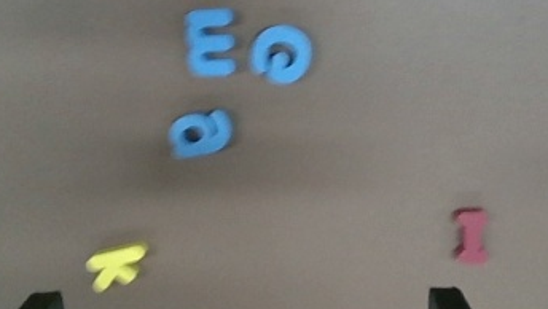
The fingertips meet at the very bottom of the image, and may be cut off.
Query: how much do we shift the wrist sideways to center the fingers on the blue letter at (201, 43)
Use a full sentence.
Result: The lateral offset of the blue letter at (201, 43) from the gripper fingertips is 3.5 cm left.
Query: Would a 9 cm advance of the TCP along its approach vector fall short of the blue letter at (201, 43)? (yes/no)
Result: yes
